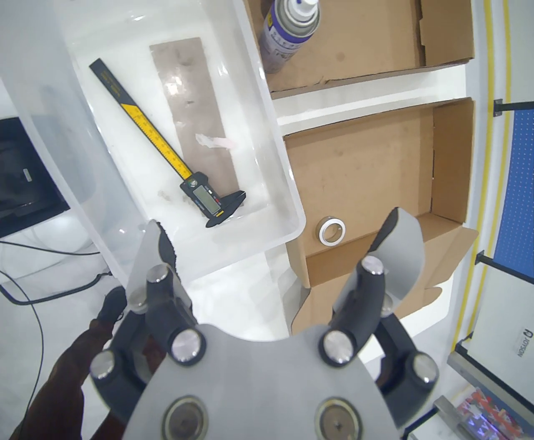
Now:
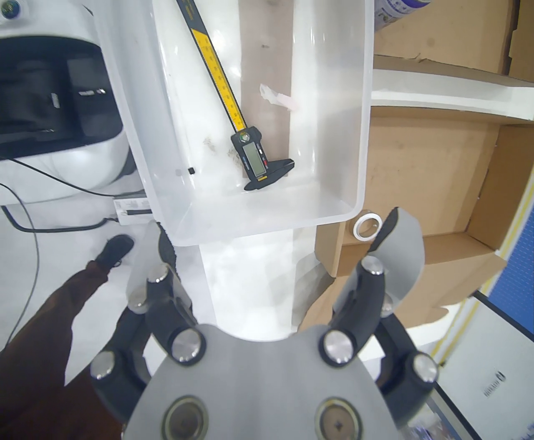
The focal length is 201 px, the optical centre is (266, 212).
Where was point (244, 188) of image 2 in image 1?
[206, 226]
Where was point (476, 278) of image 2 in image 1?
[454, 253]
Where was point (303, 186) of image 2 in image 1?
[260, 210]
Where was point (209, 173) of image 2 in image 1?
[171, 221]
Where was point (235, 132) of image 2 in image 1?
[183, 180]
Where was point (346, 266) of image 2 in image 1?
[324, 273]
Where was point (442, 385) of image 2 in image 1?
[475, 356]
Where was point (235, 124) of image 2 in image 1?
[181, 173]
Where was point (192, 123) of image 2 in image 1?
[143, 182]
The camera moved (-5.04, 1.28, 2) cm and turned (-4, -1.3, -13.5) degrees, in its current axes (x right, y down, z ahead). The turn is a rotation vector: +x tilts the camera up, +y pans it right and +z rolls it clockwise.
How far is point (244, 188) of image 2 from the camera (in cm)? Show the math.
Match in image 1: (206, 226)
Lens distortion: small
Without the rotation = (206, 226) rotated by (4, 1.3, 13.5) degrees = (211, 198)
Disparity in x = 211 − 244 = -33 px
Pixels from centre = 211 − 266 = -55 px
Depth = (focal length × move right − pixels from centre × move ahead) ÷ disparity = (201 × (-5.04) − (-55) × 2) ÷ (-33) = (-1013.04 − (-110)) ÷ (-33) = -903.04 ÷ (-33) = 27.4 cm
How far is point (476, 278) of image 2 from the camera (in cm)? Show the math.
Match in image 1: (454, 253)
Lens distortion: too large to triangulate
Depth ≈ 36.5 cm
